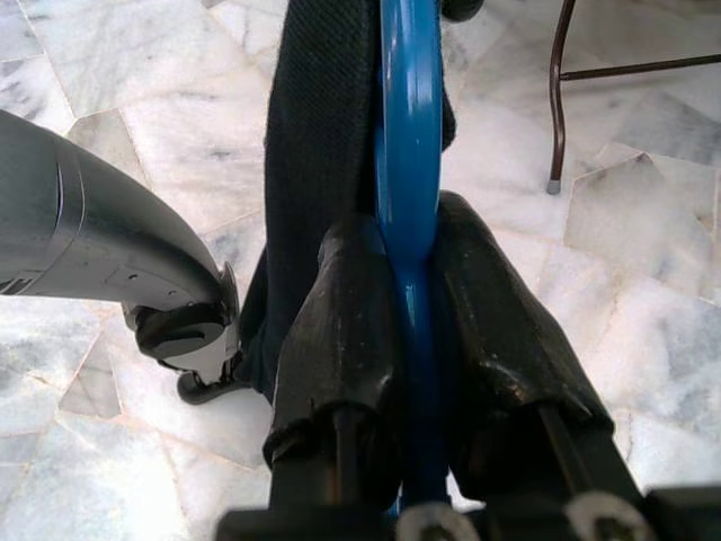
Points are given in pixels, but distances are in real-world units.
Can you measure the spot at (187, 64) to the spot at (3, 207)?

The distance of the spot at (187, 64) from the spot at (3, 207) is about 966 mm.

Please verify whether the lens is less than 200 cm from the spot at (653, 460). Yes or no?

Yes.

